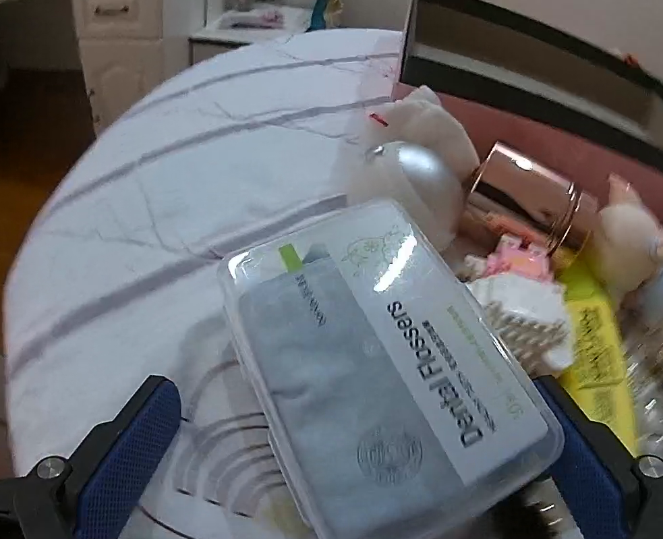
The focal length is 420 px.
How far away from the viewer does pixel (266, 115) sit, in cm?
21.4 centimetres
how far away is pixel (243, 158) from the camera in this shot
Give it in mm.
186 millimetres
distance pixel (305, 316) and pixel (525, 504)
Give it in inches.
3.3 inches
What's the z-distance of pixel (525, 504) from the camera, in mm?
95 millimetres
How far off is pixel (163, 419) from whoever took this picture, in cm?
9.8 centimetres
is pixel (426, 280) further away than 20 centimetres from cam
No
